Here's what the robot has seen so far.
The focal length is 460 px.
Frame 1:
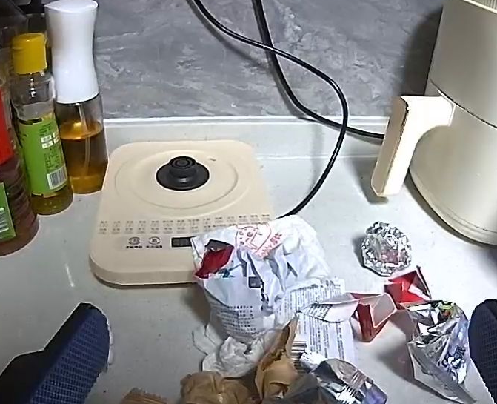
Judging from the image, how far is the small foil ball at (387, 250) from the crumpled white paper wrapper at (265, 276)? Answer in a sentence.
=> In the real scene, the small foil ball at (387, 250) and the crumpled white paper wrapper at (265, 276) are separated by 5.8 in, point to point.
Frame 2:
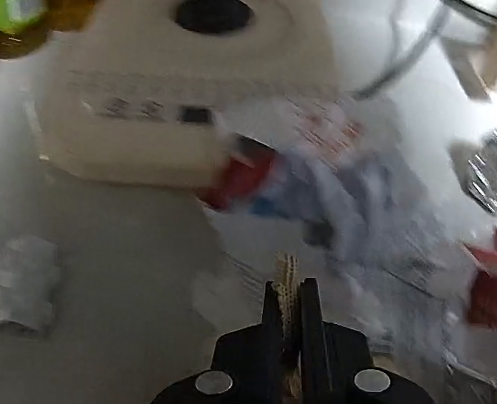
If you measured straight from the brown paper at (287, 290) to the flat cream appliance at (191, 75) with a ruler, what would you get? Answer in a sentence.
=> The vector from the brown paper at (287, 290) to the flat cream appliance at (191, 75) has a length of 6.9 in.
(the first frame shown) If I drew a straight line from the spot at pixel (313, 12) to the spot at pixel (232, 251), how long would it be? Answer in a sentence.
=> The distance of the spot at pixel (313, 12) from the spot at pixel (232, 251) is about 13.2 in.
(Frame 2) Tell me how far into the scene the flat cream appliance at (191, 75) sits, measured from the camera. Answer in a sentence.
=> The depth of the flat cream appliance at (191, 75) is 10.1 in.
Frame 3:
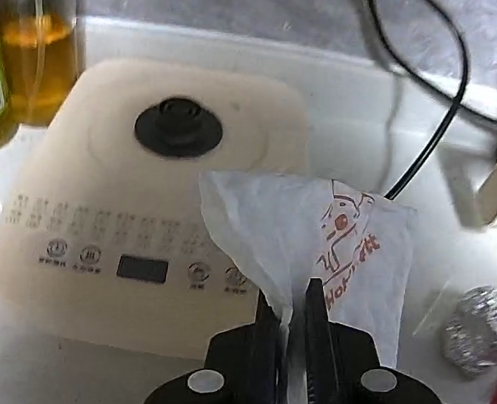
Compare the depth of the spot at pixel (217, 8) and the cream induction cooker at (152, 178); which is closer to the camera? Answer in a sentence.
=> Between the cream induction cooker at (152, 178) and the spot at pixel (217, 8), the nearer to the camera turns out to be the cream induction cooker at (152, 178).
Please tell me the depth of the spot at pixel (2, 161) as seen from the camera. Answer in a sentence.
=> The distance from the camera to the spot at pixel (2, 161) is 11.2 in.
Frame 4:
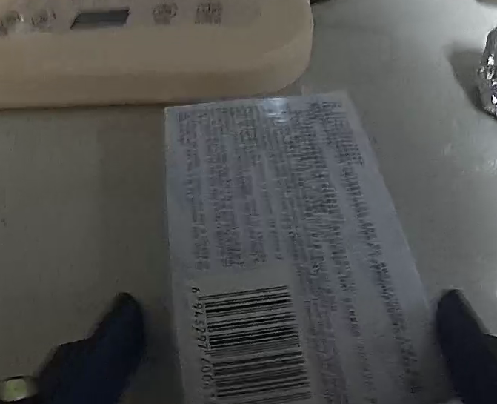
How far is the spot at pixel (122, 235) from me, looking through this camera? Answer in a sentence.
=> The photo places the spot at pixel (122, 235) at a depth of 5.6 in.
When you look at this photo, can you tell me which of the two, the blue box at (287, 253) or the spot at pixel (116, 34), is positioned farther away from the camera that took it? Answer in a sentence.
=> Of the two, the blue box at (287, 253) and the spot at pixel (116, 34), the farther is the spot at pixel (116, 34).
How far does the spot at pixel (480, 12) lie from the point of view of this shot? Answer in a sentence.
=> The spot at pixel (480, 12) sits 9.4 in from the camera.
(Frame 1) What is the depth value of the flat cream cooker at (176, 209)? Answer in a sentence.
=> From the lens, the flat cream cooker at (176, 209) is about 17.2 in away.
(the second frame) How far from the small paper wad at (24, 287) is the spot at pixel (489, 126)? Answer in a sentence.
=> The direct distance between the spot at pixel (489, 126) and the small paper wad at (24, 287) works out to 12.9 in.
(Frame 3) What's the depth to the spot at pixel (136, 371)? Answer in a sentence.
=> The distance between the lens and the spot at pixel (136, 371) is 8.0 in.
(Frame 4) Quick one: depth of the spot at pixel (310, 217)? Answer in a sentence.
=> The spot at pixel (310, 217) is at a depth of 4.8 in.
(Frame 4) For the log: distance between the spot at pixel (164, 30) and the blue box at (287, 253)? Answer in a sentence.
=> The straight-line distance between the spot at pixel (164, 30) and the blue box at (287, 253) is 4.0 in.
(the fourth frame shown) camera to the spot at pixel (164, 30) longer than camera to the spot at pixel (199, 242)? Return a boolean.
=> True
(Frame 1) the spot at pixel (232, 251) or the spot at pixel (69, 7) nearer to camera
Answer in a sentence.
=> Comparing the spot at pixel (232, 251) with the spot at pixel (69, 7), the nearer to the camera is the spot at pixel (232, 251).
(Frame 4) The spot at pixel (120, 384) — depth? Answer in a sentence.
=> From where the picture was taken, the spot at pixel (120, 384) is about 3.9 in away.
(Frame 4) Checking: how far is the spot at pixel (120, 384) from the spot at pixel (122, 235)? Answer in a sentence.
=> Going straight from the spot at pixel (120, 384) to the spot at pixel (122, 235) covers 2.2 in.
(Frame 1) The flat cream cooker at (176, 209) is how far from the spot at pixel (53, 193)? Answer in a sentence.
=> The real-world distance between the spot at pixel (53, 193) and the flat cream cooker at (176, 209) is approximately 5.5 in.
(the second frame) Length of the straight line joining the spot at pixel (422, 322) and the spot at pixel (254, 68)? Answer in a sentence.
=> The estimated distance from the spot at pixel (254, 68) to the spot at pixel (422, 322) is 6.9 in.
